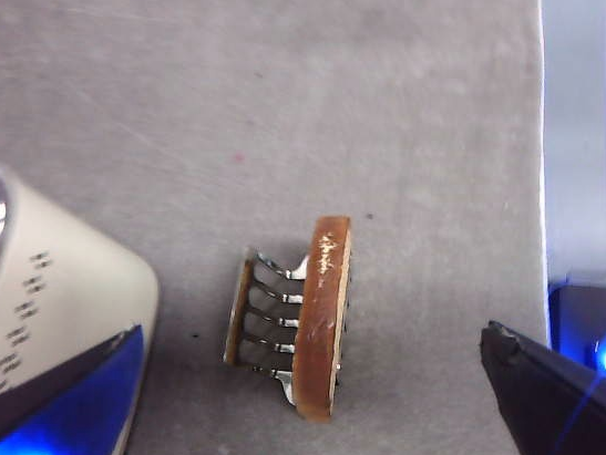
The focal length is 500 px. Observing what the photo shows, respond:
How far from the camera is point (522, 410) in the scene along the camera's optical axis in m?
0.10

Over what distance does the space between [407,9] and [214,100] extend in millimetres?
199

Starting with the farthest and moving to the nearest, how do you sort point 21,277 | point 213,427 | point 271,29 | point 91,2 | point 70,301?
point 91,2 > point 271,29 > point 70,301 > point 21,277 > point 213,427

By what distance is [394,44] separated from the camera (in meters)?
0.46

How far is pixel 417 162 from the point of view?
0.41 m

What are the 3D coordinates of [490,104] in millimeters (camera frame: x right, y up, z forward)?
(153, 101, 412)

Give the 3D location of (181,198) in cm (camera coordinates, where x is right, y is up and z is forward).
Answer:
(-10.8, 2.6, 45.1)

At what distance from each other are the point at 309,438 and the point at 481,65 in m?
0.33

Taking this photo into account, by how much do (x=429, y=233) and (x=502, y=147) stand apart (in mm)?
91

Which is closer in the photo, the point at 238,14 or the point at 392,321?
the point at 392,321

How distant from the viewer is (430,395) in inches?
13.36

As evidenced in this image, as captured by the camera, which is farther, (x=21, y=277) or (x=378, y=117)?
(x=378, y=117)

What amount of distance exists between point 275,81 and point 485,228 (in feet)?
0.78

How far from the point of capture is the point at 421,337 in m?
0.36

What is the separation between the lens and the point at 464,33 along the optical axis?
17.55 inches

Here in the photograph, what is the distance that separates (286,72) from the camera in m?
0.48

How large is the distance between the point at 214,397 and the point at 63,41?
0.43 metres

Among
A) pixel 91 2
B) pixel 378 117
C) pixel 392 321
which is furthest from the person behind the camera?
pixel 91 2

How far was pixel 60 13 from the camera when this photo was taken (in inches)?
23.01

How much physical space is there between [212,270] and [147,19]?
11.96 inches

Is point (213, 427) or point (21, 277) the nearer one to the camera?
point (213, 427)

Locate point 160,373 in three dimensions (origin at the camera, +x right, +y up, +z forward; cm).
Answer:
(-11.1, -11.4, 39.3)

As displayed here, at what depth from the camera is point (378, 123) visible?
43.2cm
